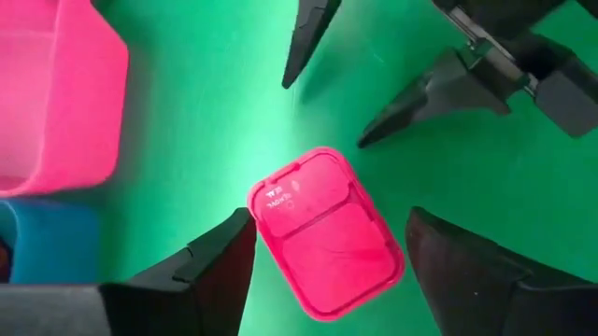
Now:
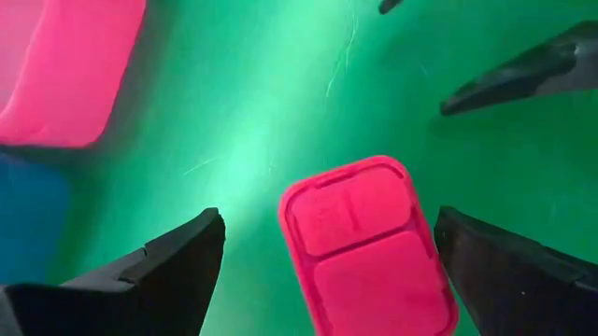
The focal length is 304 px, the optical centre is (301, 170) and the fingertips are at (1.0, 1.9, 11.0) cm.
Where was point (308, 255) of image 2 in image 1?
[274, 237]
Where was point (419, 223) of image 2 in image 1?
[358, 195]
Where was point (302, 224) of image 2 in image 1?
[266, 213]
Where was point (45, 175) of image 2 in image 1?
[75, 209]
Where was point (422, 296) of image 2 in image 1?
[371, 253]
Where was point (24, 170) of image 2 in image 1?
[56, 209]
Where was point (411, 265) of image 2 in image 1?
[357, 230]
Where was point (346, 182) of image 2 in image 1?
[295, 173]
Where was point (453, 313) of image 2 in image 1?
[399, 261]
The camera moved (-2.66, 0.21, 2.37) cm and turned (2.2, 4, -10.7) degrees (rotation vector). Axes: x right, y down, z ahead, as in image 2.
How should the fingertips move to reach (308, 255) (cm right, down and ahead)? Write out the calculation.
Same point in image 1: (274, 237)
Lens distortion: small
Without the rotation = (274, 237) rotated by (-2.2, -4, 10.7) degrees = (239, 242)
Parallax in x = 239 - 308 = -69 px
Pixels from centre = 239 - 301 = -62 px
Depth = (focal length * move right - pixels from centre * move ahead) / parallax = (304 * (-2.66) - (-62) * 2.37) / (-69) = (-808.64 - (-146.94)) / (-69) = -661.7 / (-69) = 9.6 cm
Right of the camera = (x - centre x) * depth / focal length = (308 - 301) * 9.6 / 304 = 0.2 cm
Down from the camera = (y - centre y) * depth / focal length = (255 - 170) * 9.6 / 304 = 2.7 cm
Offset = (right, down, depth) - fingertips = (0.2, 2.7, 9.6) - (1.0, 1.9, 11.0) = (-0.8, 0.8, -1.4) cm
Would closing now pinch that exact spot? yes
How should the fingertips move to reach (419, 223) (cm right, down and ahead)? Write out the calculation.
Same point in image 1: (358, 195)
Lens distortion: small
Without the rotation = (358, 195) rotated by (-2.2, -4, 10.7) degrees = (330, 215)
Parallax in x = 330 - 419 = -89 px
Pixels from centre = 330 - 301 = 29 px
Depth = (focal length * move right - pixels from centre * move ahead) / parallax = (304 * (-2.66) - 29 * 2.37) / (-89) = (-808.64 - 68.73) / (-89) = -877.37 / (-89) = 9.9 cm
Right of the camera = (x - centre x) * depth / focal length = (419 - 301) * 9.9 / 304 = 3.8 cm
Down from the camera = (y - centre y) * depth / focal length = (223 - 170) * 9.9 / 304 = 1.7 cm
Offset = (right, down, depth) - fingertips = (3.8, 1.7, 9.9) - (1.0, 1.9, 11.0) = (2.8, -0.2, -1.1) cm
Would closing now pinch that exact spot? maybe
